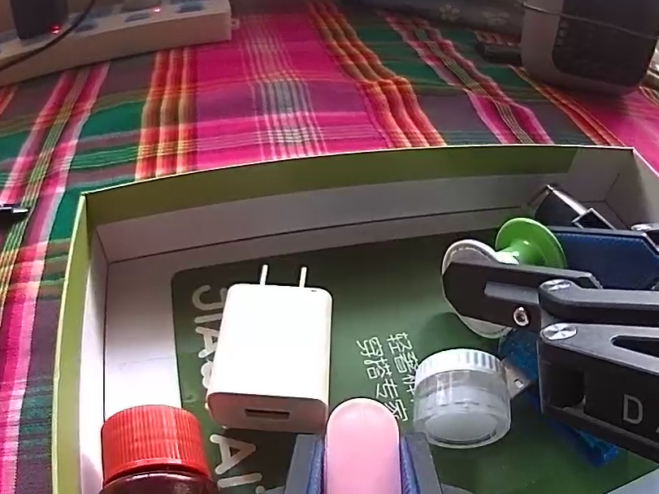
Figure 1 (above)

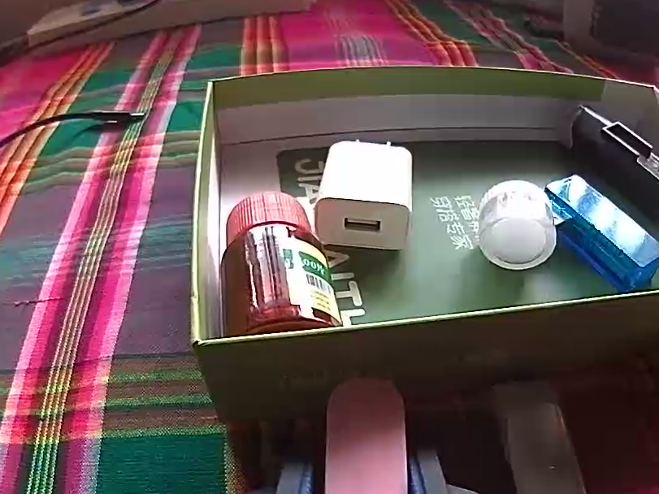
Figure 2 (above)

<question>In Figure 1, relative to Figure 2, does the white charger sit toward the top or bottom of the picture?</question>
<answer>bottom</answer>
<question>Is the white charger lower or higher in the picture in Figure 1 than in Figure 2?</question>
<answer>lower</answer>
